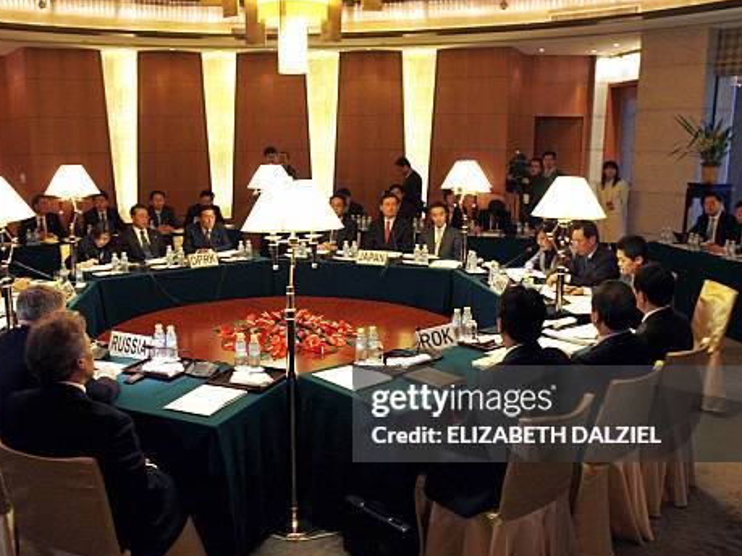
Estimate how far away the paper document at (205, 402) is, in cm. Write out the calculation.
Edges: (164, 408), (246, 391)
Real span ≈ 37.2 cm
Span in the image = √((246 − 164)² + (408 − 391)²) = 84 px
Focal length ≈ 750 px
Distance from the camera = focal length × real span ÷ span in the image = 750 × 37.2 ÷ 84 = 332.1 cm
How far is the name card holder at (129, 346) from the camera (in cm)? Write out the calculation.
Edges: (108, 342), (151, 349)
Real span ≈ 22.7 cm
Span in the image = √((151 − 108)² + (349 − 342)²) = 44 px
Distance from the camera = focal length × real span ÷ span in the image = 750 × 22.7 ÷ 44 = 386.9 cm
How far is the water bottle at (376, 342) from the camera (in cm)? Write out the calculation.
Edges: (375, 326), (375, 363)
Real span ≈ 19.2 cm
Span in the image = 363 − 326 = 37 px
Distance from the camera = focal length × real span ÷ span in the image = 750 × 19.2 ÷ 37 = 389.2 cm
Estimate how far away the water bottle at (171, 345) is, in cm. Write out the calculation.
Edges: (169, 324), (172, 361)
Real span ≈ 19.0 cm
Span in the image = √((172 − 169)² + (361 − 324)²) = 37 px
Distance from the camera = focal length × real span ÷ span in the image = 750 × 19.0 ÷ 37 = 385.1 cm
